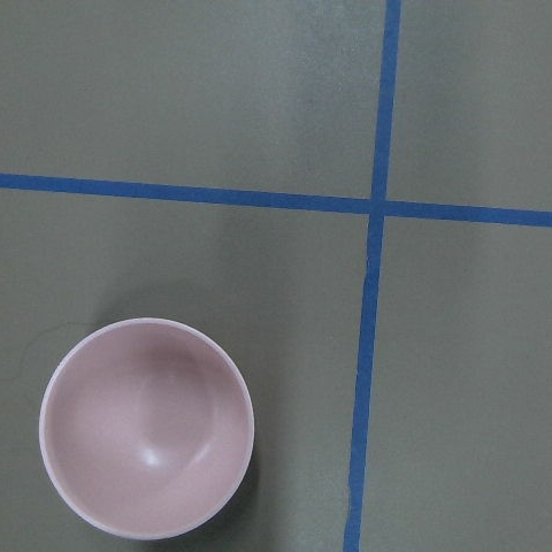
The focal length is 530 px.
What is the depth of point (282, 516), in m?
0.344
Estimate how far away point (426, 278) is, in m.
0.348
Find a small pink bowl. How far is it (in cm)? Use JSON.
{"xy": [148, 427], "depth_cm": 34.7}
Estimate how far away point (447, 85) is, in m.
0.356
